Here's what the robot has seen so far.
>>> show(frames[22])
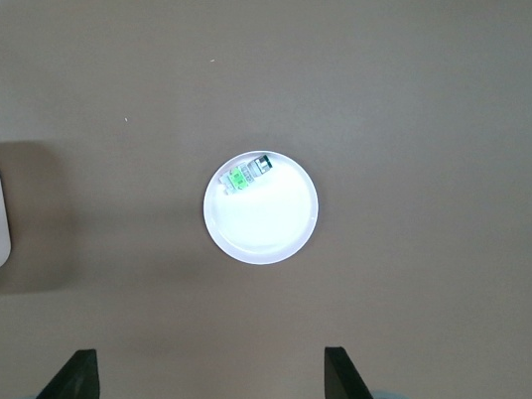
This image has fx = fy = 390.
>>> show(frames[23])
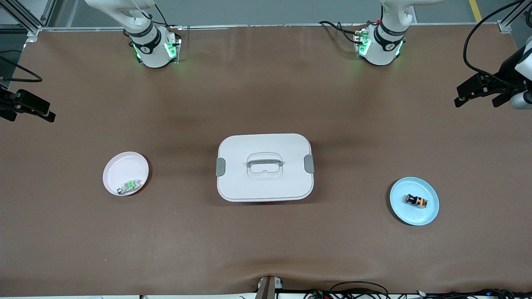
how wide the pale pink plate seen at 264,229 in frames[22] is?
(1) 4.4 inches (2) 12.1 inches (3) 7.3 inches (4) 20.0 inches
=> 3
